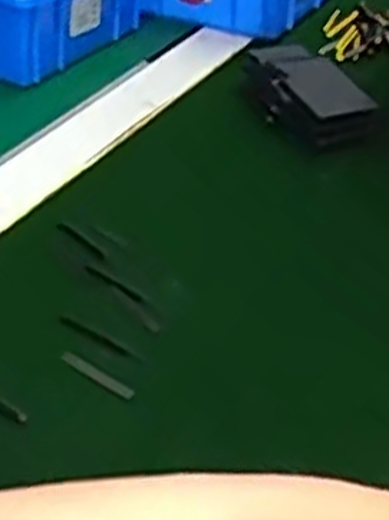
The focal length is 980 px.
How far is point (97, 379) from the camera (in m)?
0.391
